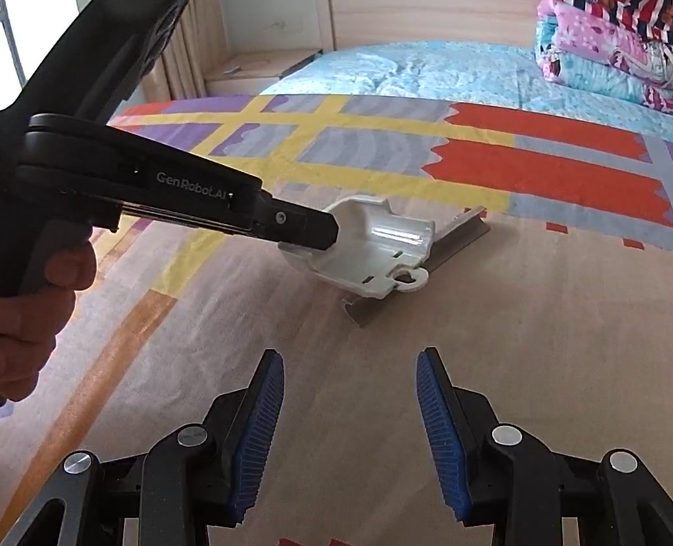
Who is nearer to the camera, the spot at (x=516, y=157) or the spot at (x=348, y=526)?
the spot at (x=348, y=526)

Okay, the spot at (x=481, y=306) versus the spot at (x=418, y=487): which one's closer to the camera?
the spot at (x=418, y=487)

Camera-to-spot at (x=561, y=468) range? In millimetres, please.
66 millimetres

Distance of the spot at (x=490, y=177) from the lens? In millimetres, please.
226 millimetres

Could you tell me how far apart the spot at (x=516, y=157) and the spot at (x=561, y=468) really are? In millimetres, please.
221 millimetres

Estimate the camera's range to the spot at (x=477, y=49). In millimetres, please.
1284 millimetres

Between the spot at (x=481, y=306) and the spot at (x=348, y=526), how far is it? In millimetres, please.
104 millimetres

